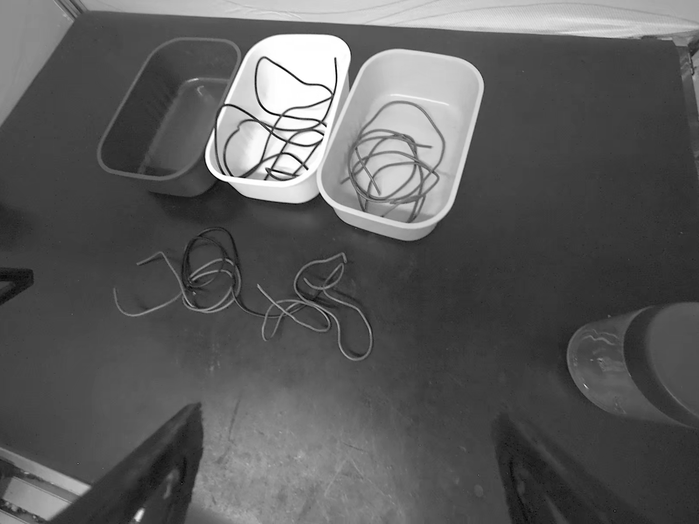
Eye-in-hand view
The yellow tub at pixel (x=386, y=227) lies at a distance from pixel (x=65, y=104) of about 66.6 cm.
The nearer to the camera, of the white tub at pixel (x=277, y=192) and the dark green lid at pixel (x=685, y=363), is the dark green lid.
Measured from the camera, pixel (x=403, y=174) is 40.8 cm away.
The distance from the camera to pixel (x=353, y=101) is 39.1 cm.
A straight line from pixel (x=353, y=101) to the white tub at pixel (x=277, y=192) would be 15.4 cm long.
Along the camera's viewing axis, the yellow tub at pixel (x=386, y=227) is 34.2 cm out.
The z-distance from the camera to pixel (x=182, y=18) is 59.7 cm.
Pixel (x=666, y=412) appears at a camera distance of 21.5 cm.
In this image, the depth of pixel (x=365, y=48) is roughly 50.4 cm.
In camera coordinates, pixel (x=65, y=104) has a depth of 55.0 cm.
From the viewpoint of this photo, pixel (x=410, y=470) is 30.3 cm away.
